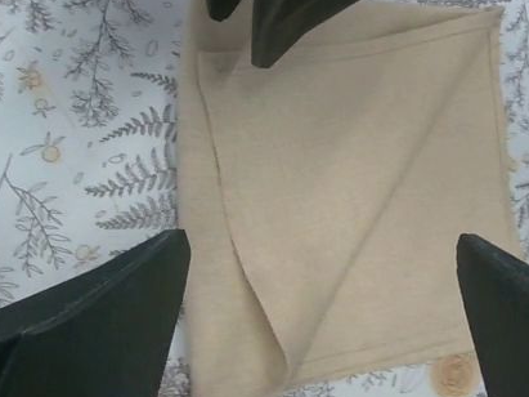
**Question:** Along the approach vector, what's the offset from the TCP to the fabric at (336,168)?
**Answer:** 13.8 cm

